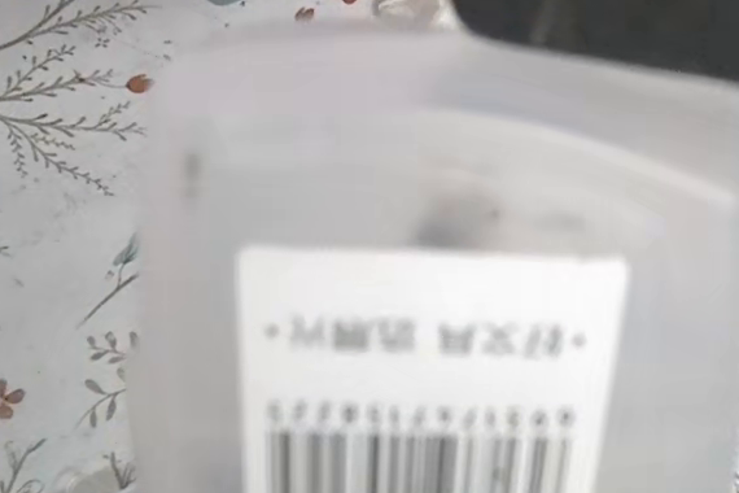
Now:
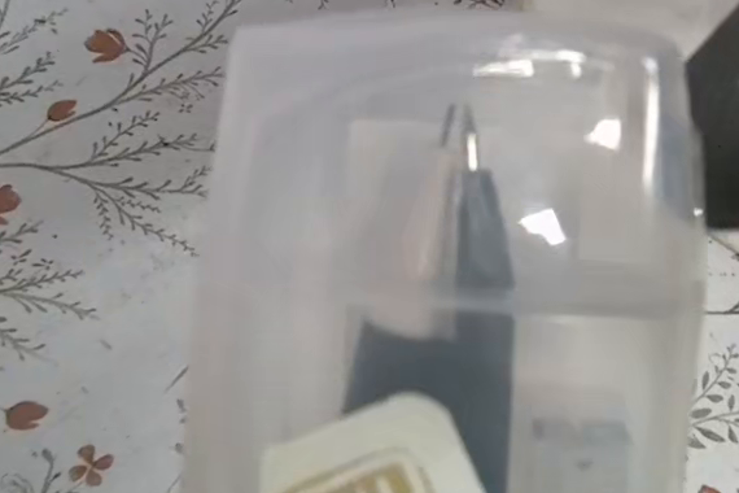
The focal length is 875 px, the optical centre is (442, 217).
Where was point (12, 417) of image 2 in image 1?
out of view
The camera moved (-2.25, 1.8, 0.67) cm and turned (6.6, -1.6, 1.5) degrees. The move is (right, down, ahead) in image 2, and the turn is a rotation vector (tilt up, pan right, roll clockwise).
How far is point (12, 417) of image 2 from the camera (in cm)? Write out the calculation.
Match in image 1: out of view, so can't triangulate
Depth ≈ 26.2 cm
